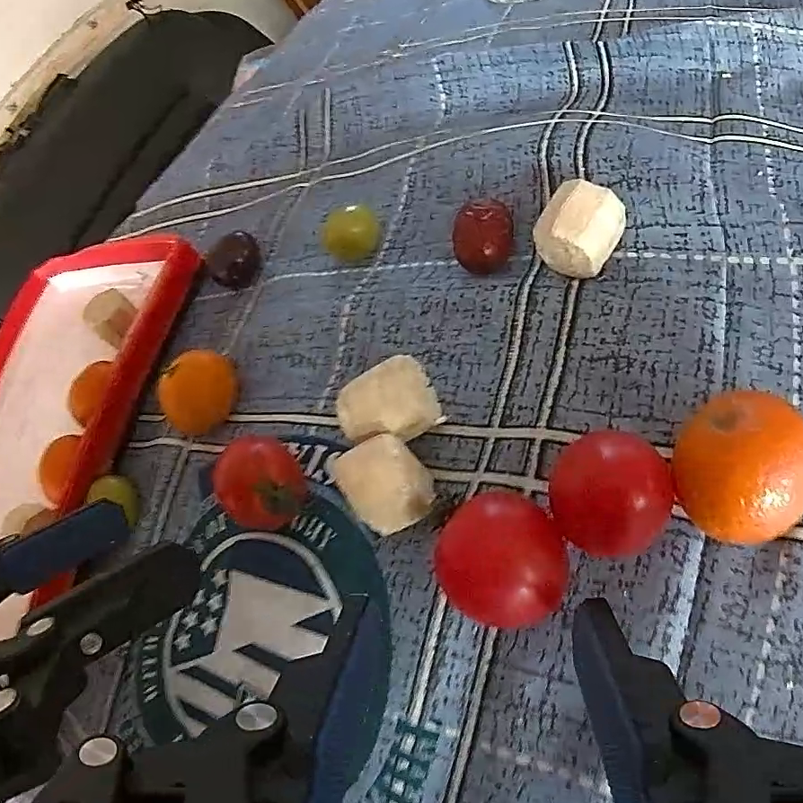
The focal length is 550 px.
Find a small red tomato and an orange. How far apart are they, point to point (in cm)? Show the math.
Small red tomato: at (611, 489), depth ≈ 11.5 cm
Orange: at (745, 456), depth ≈ 10.5 cm
Offset across the image ≈ 2.8 cm
Depth offset = 11.5 - 10.5 = 1.0 cm
Straight-line distance = √(offset across the image² + depth offset²) = √(2.8² + 1.0²) = 3.0 cm
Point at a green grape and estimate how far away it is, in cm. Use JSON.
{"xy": [351, 230], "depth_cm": 20.4}
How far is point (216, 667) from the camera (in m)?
0.172
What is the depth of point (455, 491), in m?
0.161
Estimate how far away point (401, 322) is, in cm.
19.2
